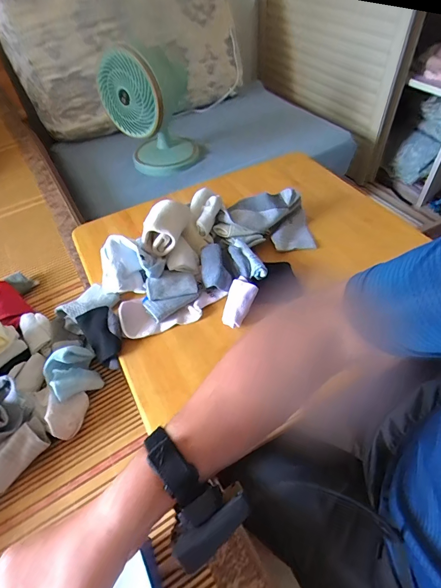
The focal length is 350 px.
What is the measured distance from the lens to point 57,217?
827 mm

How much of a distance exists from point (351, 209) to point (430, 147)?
2.846ft

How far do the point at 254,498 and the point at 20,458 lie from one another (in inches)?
12.08

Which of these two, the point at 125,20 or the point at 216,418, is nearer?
the point at 216,418

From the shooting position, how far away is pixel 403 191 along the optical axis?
53.61 inches

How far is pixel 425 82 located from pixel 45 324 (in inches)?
47.91

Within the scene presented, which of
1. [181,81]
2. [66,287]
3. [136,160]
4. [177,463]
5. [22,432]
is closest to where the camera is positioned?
[177,463]

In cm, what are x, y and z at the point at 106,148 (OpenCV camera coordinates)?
(-38.6, -49.3, 117.0)

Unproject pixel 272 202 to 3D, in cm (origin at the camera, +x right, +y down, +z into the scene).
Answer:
(9.9, -17.4, 65.3)

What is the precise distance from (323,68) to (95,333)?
128.1 cm

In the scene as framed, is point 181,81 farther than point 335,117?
No

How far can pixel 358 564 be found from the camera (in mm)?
401

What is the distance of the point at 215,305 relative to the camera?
57.6 centimetres

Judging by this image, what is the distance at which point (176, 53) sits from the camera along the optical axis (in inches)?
45.01

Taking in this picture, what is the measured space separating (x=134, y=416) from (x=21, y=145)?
974 mm

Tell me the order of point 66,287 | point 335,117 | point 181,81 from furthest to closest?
point 335,117 → point 181,81 → point 66,287

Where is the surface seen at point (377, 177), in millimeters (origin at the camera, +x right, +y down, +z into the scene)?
(625, -463, 1372)

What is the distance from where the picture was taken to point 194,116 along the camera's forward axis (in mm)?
1462

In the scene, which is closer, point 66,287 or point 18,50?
point 66,287

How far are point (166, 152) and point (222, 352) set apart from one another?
0.813m

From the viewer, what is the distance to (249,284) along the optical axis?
54.0 centimetres

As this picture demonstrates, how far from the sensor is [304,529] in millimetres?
429

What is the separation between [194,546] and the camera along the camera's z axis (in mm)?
270
